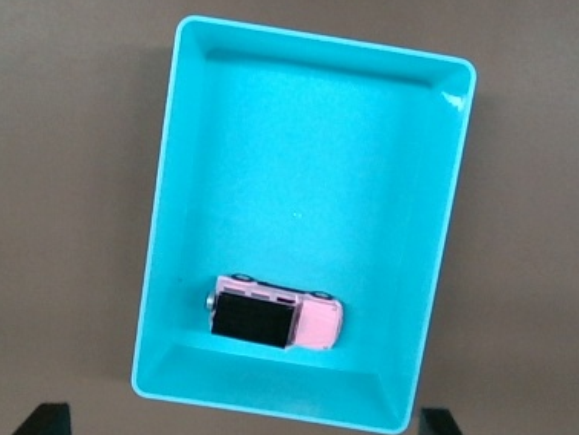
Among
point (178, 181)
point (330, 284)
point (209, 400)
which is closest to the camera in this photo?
point (209, 400)

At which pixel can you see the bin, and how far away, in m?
(164,219), 0.520 m

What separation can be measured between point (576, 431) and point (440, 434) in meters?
0.580

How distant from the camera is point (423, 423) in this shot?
141mm

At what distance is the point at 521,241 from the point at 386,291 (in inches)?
5.65

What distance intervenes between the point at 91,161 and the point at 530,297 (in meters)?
0.459

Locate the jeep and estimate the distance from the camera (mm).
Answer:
(278, 317), 547 mm

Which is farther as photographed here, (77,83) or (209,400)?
(77,83)

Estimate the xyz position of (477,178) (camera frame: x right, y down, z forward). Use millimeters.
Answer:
(184, -38, 581)

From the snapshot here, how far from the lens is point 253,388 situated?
1.779 feet

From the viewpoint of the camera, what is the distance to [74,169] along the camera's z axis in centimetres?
58.3

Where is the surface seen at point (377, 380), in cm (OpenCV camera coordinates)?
(8.7, 16.1, 59.0)

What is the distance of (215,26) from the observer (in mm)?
467

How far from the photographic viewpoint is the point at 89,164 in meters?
0.582

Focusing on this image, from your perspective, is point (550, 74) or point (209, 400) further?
point (550, 74)

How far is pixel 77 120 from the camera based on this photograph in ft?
1.889

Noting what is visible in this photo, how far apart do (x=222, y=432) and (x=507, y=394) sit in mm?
297

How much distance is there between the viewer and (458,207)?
1.921 ft

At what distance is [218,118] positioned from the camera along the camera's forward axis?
0.573m
